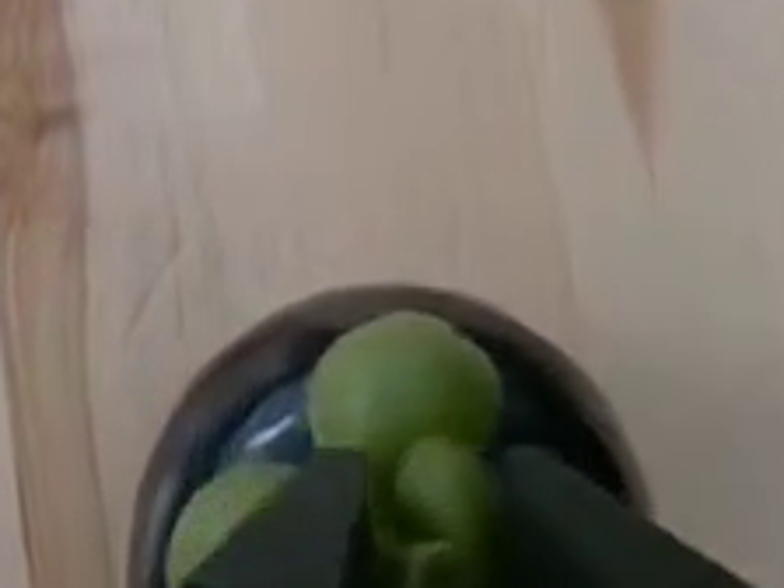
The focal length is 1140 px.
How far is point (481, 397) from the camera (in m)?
0.11
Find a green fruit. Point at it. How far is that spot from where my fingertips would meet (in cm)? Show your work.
Where the fingertips would meet: at (451, 504), depth ≈ 11.0 cm
Green fruit: at (404, 383), depth ≈ 10.3 cm
Ahead = object depth - fingertip depth = 10.3 - 11.0 = -0.7 cm
Right of the fingertips ≈ -0.5 cm
Down from the fingertips ≈ -1.2 cm
Total distance = √(ahead² + right² + down²) = √((-0.7)² + (-0.5)² + (-1.2)²) = 1.5 cm
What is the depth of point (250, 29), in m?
0.18
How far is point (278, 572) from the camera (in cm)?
7.7
